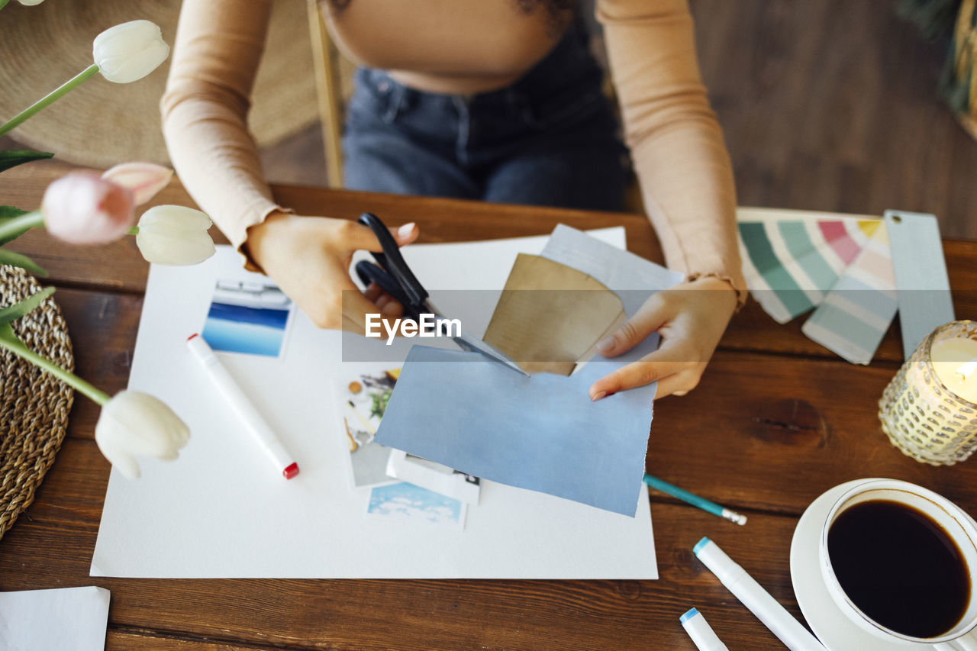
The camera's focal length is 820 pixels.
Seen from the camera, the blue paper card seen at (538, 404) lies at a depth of 61.7cm.
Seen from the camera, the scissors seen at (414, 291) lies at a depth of 65.3cm.
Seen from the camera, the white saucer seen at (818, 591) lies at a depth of 58.1cm.
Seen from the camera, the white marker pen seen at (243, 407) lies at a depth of 64.1cm.
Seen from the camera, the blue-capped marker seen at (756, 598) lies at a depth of 58.3cm.
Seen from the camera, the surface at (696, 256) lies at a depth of 71.4cm.
